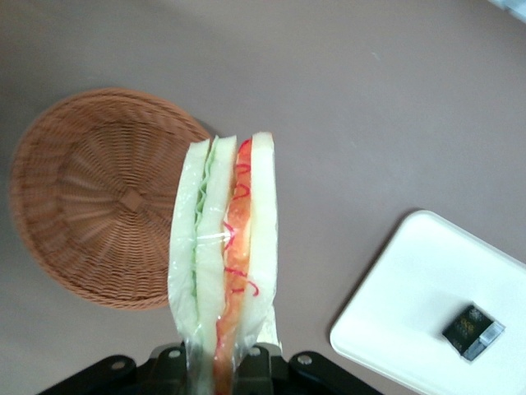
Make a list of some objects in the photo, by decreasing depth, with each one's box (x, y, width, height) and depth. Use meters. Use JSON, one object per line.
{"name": "white tray", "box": [330, 211, 196, 184], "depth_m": 0.489}
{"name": "small black box", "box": [442, 304, 63, 57], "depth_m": 0.480}
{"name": "brown wicker basket", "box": [10, 88, 200, 221], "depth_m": 0.444}

